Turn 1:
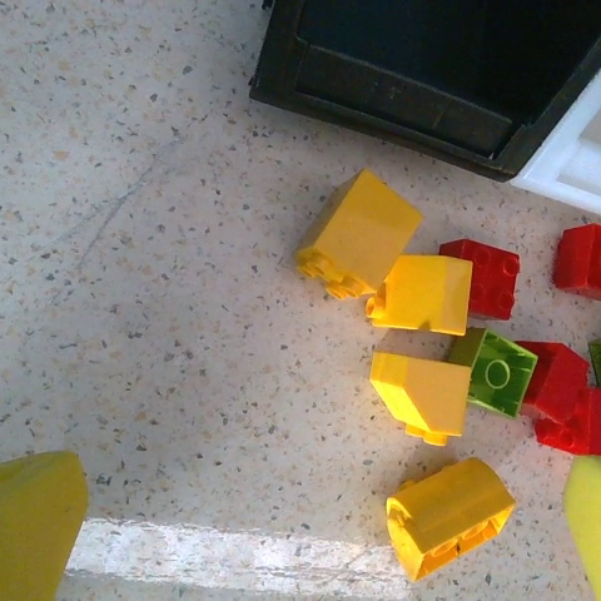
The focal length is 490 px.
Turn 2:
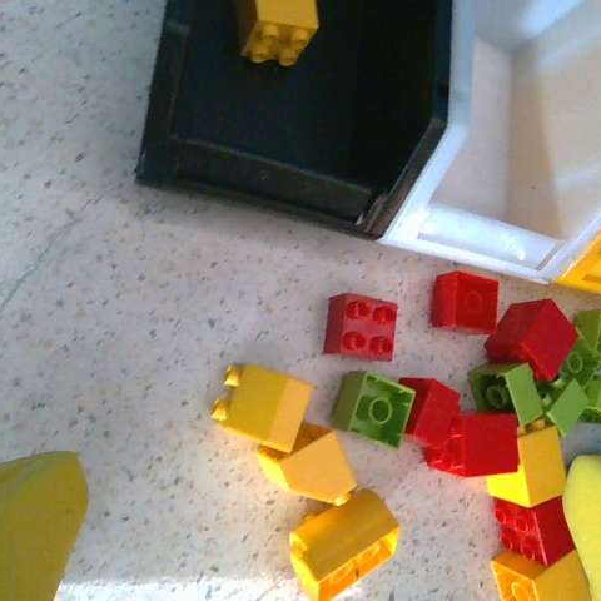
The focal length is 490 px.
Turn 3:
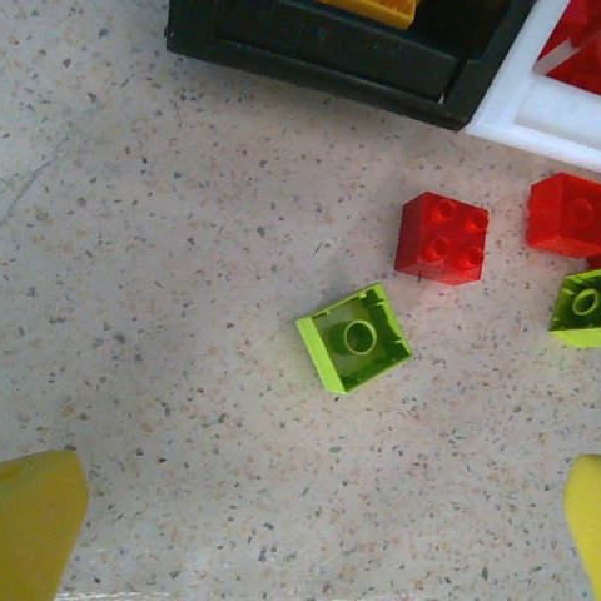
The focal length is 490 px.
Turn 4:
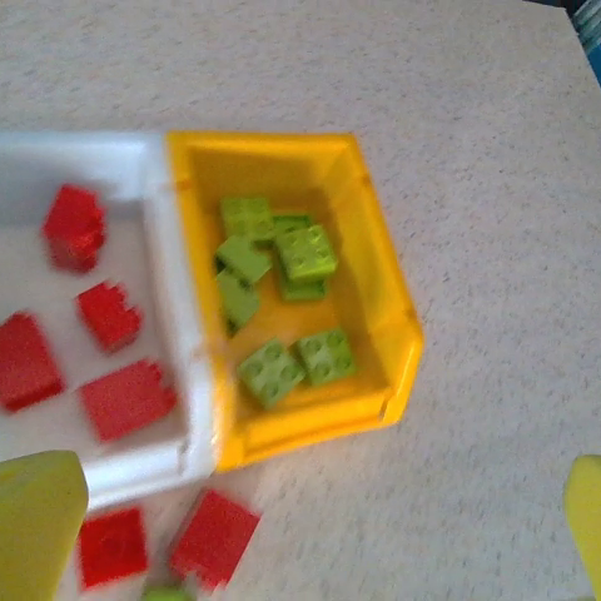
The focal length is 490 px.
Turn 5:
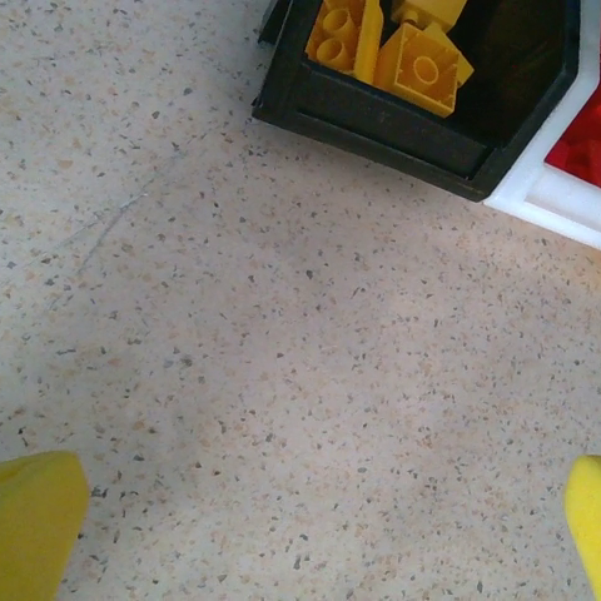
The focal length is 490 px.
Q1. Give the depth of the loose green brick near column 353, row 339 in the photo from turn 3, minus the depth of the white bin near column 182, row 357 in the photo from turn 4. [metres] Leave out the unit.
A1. -0.047

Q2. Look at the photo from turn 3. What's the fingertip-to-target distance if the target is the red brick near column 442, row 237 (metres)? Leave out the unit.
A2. 0.131

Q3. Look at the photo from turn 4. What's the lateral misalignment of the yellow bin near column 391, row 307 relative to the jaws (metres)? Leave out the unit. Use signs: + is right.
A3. 0.039

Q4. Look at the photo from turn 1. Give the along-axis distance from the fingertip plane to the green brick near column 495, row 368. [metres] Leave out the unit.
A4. 0.117

